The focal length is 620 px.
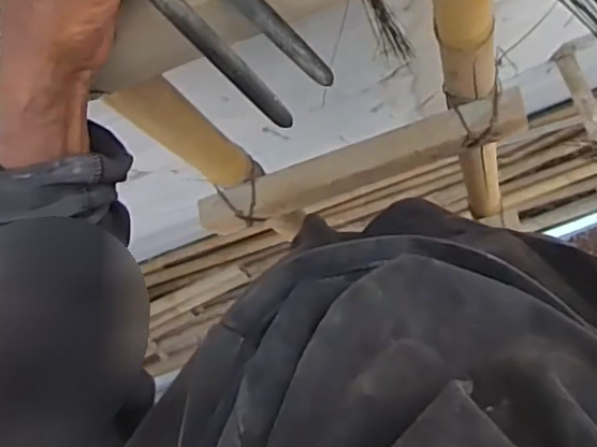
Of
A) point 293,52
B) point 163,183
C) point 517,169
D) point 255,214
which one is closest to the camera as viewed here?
point 293,52

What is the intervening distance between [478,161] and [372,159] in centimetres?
21.5

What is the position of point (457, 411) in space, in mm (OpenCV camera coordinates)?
(56, 65, 218)

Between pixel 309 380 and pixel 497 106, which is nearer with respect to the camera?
pixel 309 380

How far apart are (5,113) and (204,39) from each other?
0.115m

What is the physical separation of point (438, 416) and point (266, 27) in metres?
0.252

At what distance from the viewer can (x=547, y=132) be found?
2643 millimetres

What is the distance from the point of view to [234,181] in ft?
2.288

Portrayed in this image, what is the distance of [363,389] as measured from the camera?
0.264 m

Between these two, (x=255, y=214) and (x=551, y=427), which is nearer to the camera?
(x=551, y=427)

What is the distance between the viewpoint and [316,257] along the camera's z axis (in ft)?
1.279

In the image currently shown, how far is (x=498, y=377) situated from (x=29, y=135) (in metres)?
0.283

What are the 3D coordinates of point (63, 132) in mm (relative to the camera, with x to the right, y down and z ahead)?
(-139, -55, 382)

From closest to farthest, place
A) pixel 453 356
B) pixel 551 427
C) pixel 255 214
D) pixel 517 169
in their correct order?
pixel 551 427
pixel 453 356
pixel 255 214
pixel 517 169

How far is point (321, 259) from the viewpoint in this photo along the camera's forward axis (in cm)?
39.2

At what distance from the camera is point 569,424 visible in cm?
23.8

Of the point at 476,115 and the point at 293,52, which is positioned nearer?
the point at 293,52

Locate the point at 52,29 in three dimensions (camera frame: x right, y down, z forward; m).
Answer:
(-0.129, -0.103, 0.331)

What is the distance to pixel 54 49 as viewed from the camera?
33.9cm

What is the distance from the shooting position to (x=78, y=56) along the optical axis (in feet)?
1.154

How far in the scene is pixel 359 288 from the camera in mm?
326

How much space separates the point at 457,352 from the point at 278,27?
21.8cm

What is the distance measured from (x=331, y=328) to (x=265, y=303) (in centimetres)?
8.1
